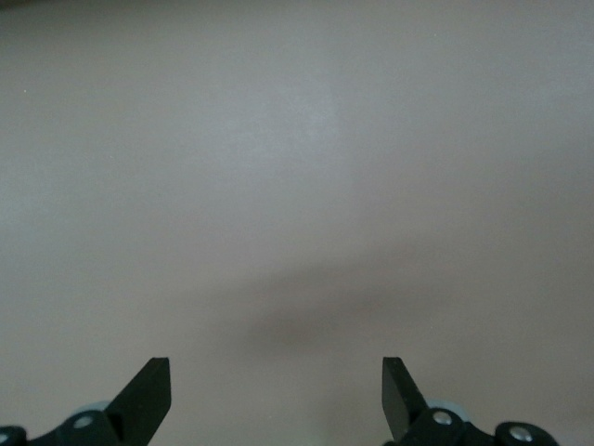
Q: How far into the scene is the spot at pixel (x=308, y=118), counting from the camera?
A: That's 0.592 meters.
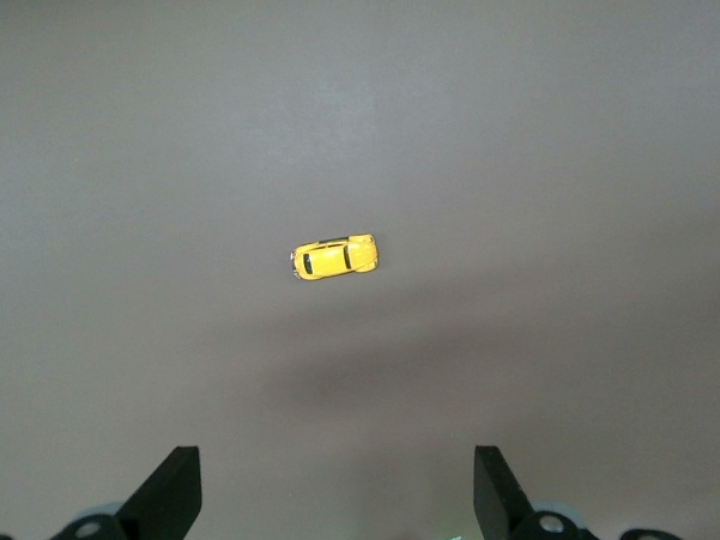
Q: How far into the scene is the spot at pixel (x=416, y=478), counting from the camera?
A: That's 0.660 meters.
